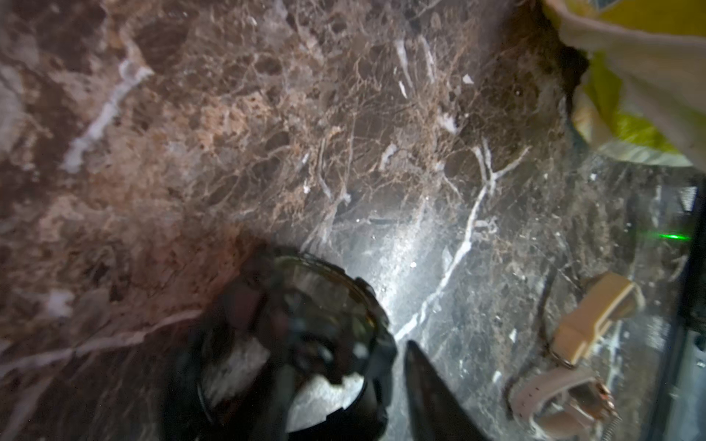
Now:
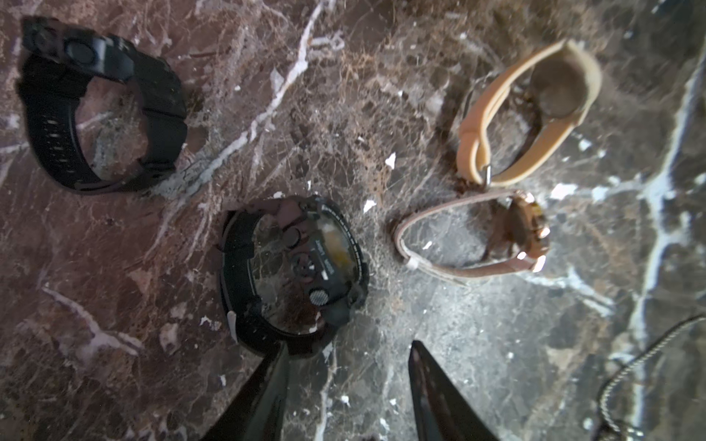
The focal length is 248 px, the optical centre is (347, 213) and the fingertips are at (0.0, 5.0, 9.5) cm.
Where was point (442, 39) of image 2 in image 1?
[548, 234]
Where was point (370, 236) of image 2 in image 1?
[495, 402]
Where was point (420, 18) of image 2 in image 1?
[540, 215]
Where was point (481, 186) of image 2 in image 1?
[573, 366]
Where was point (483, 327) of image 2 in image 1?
out of view
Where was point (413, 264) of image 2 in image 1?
[538, 435]
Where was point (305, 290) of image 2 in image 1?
out of view
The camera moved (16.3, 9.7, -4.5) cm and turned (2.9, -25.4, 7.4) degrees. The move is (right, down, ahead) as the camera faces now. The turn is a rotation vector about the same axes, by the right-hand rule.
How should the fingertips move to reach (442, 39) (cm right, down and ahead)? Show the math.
Match in image 1: (548, 234)
Lens distortion: small
With the camera's turn undone = (548, 234) rotated by (-2.9, 25.4, -7.4) degrees = (871, 211)
Disparity in x = 871 - 442 = 429 px
Pixels from centre = 871 - 347 = 524 px
Depth = (focal length * move right - pixels from centre * move ahead) / disparity = (248 * 16.3 - 524 * (-4.5)) / 429 = (4042.4 - (-2358)) / 429 = 6400.4 / 429 = 14.9 cm
Right of the camera ≈ 5.8 cm
Down from the camera ≈ -9.8 cm
Offset = (right, down, depth) - fingertips = (5.8, -9.8, 14.9) - (0.0, 5.0, 9.5) = (5.8, -14.8, 5.4) cm
Is that point where the fingertips would close? no
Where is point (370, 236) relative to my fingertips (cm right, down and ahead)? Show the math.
Match in image 1: (495, 402)
Lens distortion: small
With the camera's turn undone = (495, 402) rotated by (-2.9, 25.4, -7.4) degrees = (789, 505)
Disparity in x = 789 - 370 = 419 px
Pixels from centre = 789 - 347 = 442 px
Depth = (focal length * move right - pixels from centre * move ahead) / disparity = (248 * 16.3 - 442 * (-4.5)) / 419 = (4042.4 - (-1989)) / 419 = 6031.4 / 419 = 14.4 cm
Right of the camera ≈ 1.4 cm
Down from the camera ≈ 1.2 cm
Offset = (right, down, depth) - fingertips = (1.4, 1.2, 14.4) - (0.0, 5.0, 9.5) = (1.4, -3.8, 4.9) cm
Is that point where the fingertips would close? no
